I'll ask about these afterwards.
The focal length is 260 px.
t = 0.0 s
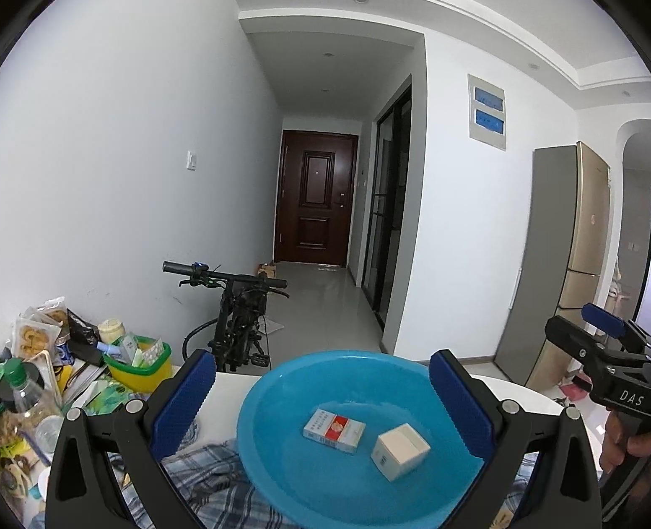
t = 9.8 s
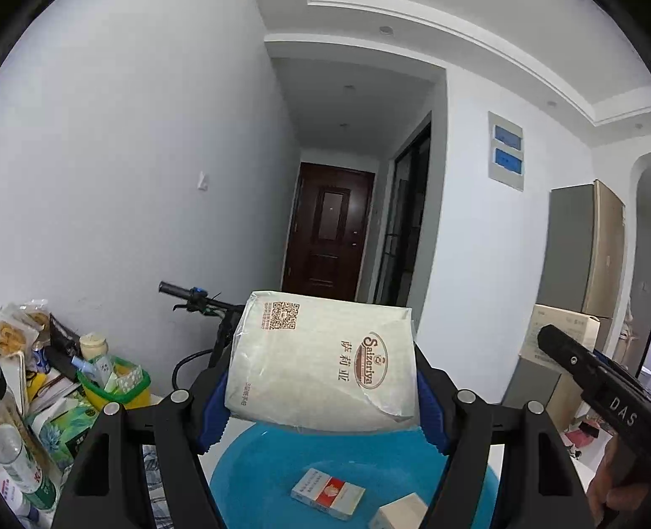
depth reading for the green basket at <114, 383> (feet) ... 0.9
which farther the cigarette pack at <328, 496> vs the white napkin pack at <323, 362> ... cigarette pack
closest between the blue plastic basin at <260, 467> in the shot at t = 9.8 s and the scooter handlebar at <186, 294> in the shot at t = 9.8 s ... blue plastic basin
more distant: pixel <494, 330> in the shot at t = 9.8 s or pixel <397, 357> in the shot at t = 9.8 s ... pixel <494, 330> in the shot at t = 9.8 s
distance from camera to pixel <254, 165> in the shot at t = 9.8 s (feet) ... 6.0
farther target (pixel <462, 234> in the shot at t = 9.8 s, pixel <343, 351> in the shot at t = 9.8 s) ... pixel <462, 234> in the shot at t = 9.8 s
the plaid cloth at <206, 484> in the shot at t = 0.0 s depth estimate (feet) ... 0.7
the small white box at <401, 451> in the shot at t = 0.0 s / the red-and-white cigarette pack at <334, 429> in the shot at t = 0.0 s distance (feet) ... 0.4
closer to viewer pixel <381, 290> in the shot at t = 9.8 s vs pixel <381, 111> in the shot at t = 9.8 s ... pixel <381, 111> in the shot at t = 9.8 s
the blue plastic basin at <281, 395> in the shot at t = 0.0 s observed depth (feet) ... 1.2
